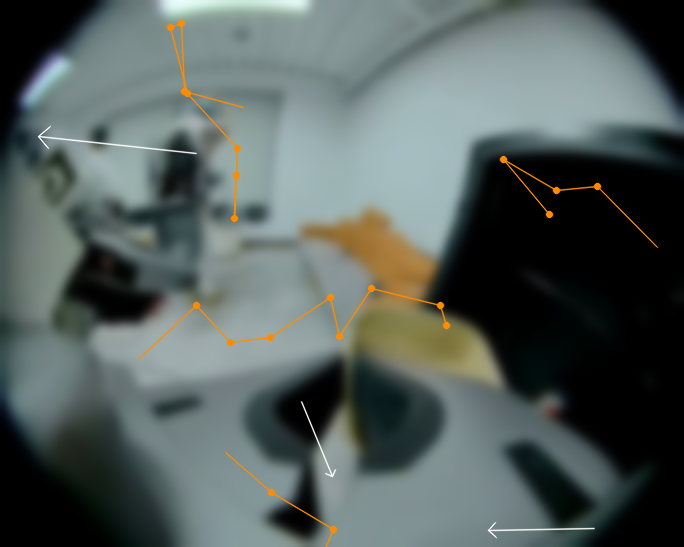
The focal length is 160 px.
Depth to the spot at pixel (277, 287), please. 1.57 metres
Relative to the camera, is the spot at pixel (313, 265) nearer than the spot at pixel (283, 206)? yes
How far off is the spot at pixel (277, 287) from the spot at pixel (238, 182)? 2.00 metres
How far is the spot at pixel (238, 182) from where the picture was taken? 2.13 metres
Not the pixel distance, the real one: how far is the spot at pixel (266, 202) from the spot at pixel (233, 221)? 0.63 metres
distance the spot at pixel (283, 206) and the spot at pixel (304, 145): 1.04 metres
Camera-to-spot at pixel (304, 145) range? 2.13 metres
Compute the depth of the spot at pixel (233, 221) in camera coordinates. 2.22 metres
